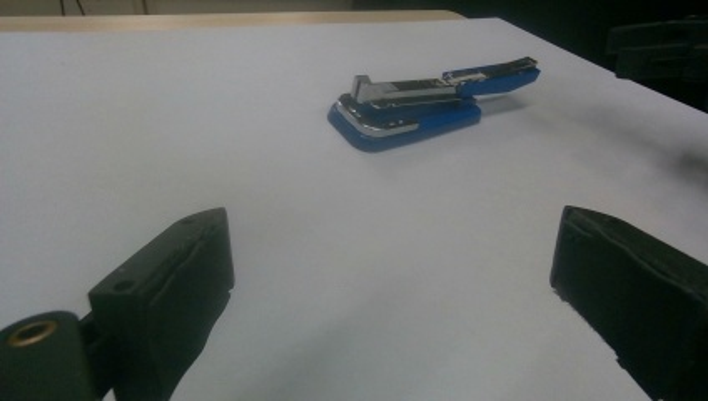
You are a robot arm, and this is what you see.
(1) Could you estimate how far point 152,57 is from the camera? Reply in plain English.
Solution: Point 152,57 has a depth from the camera of 11.7 in.
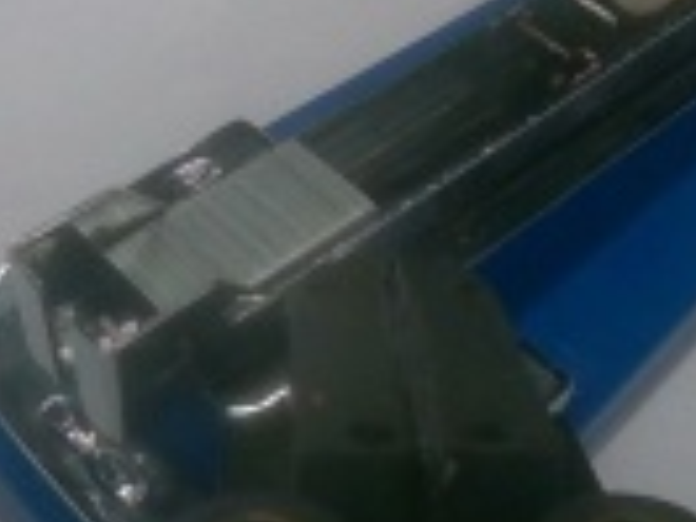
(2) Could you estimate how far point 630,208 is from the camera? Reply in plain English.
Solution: Point 630,208 has a depth from the camera of 5.4 in.
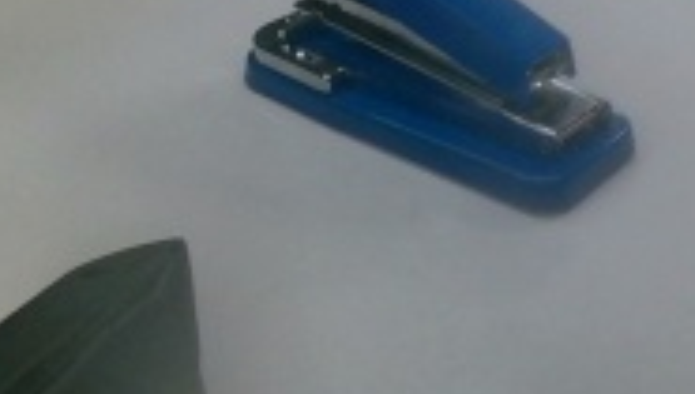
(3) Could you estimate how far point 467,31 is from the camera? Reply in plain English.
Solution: Point 467,31 has a depth from the camera of 9.0 in.
